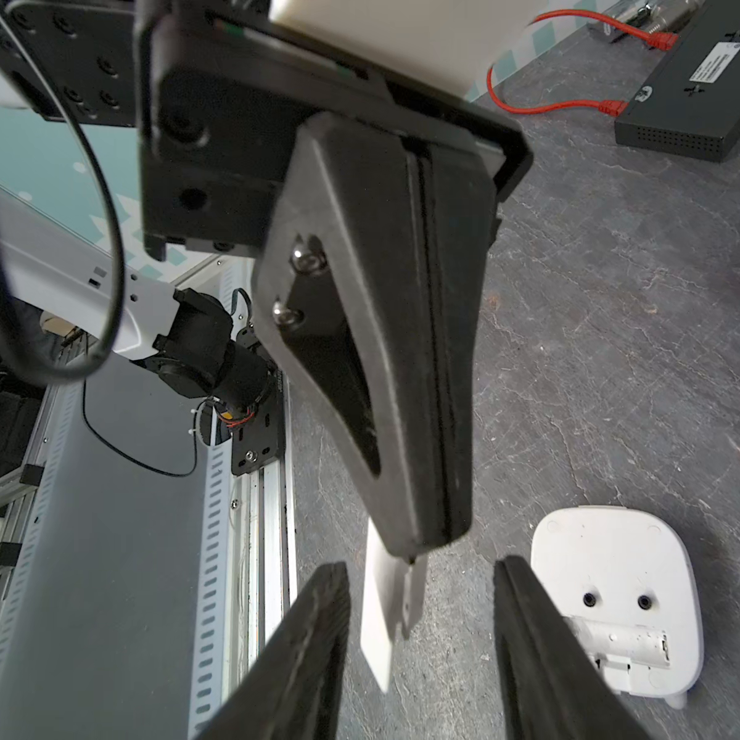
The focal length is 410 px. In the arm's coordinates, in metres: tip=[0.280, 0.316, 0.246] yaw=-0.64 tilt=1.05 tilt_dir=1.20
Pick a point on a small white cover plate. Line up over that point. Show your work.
Small white cover plate: pixel (382, 608)
Going straight down, the gripper lands at: (423, 594)
Error right in the image ≈ -0.010 m
Error up in the image ≈ -0.003 m
Image right, in the arm's axes = (cos(yaw), sin(yaw)) = (cos(-0.64), sin(-0.64)) = (0.802, -0.597)
Image up, in the arm's axes = (-sin(yaw), cos(yaw)) = (0.597, 0.802)
Move = error right × image right + error up × image up = -0.010 × (0.802, -0.597) + (-0.003) × (0.597, 0.802) = (-0.010, 0.004) m
Target = tip + move = (0.280, 0.316) + (-0.010, 0.004) = (0.270, 0.320) m
Distance to move = √((-0.010)² + 0.004²) = 0.011 m
Already lined up (within 0.02 m)? 0.011 < 0.02, so yes
